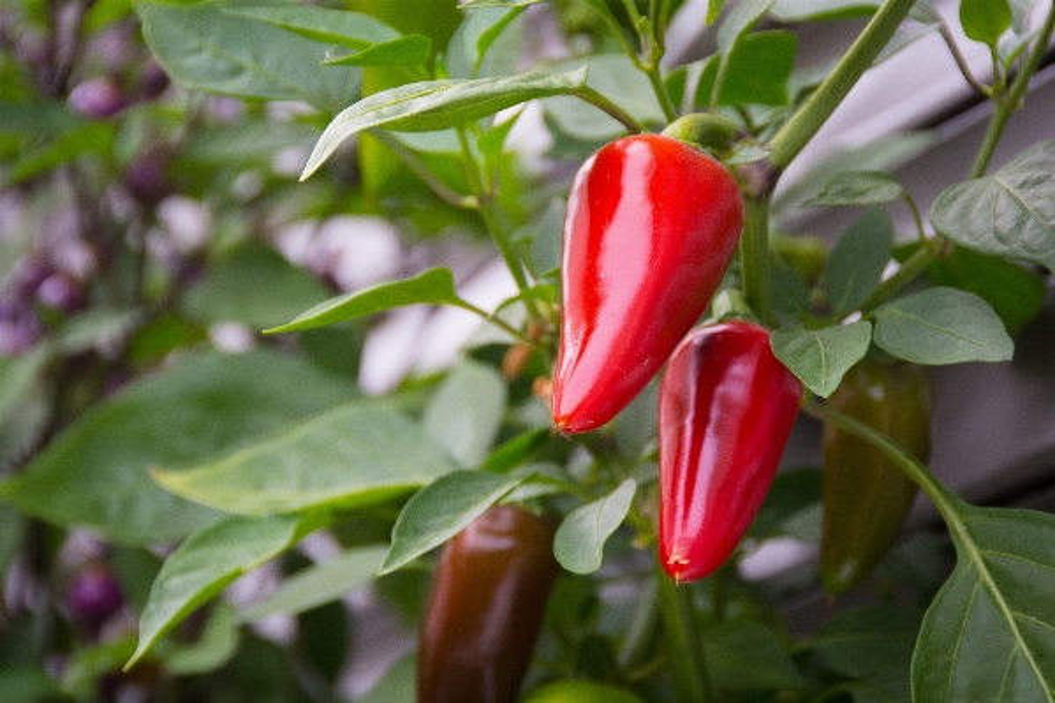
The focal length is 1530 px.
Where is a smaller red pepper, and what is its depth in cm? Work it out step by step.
Location: (719, 443)
Opposite edges: (689, 580), (744, 323)
Size in pixels = √((744 − 689)² + (580 − 323)²) = 263 px
True size ≈ 5.2 cm
Distance = focal length × true size / size in pixels = 1530 × 5.2 / 263 = 30.3 cm
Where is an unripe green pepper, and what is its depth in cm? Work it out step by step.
Location: (869, 469)
Opposite edges: (841, 592), (897, 363)
Size in pixels = √((897 − 841)² + (592 − 363)²) = 236 px
True size ≈ 5.6 cm
Distance = focal length × true size / size in pixels = 1530 × 5.6 / 236 = 36.3 cm
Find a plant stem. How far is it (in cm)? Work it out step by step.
Location: (490, 214)
Opposite edges: (458, 129), (523, 291)
Size in pixels = √((523 − 458)² + (291 − 129)²) = 175 px
True size ≈ 4.2 cm
Distance = focal length × true size / size in pixels = 1530 × 4.2 / 175 = 36.7 cm
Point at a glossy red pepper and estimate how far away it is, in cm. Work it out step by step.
Location: (638, 268)
Opposite edges: (578, 430), (680, 141)
Size in pixels = √((680 − 578)² + (430 − 141)²) = 306 px
True size ≈ 5.7 cm
Distance = focal length × true size / size in pixels = 1530 × 5.7 / 306 = 28.5 cm
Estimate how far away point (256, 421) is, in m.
0.513
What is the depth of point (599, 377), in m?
0.277
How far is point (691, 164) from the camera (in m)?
0.286
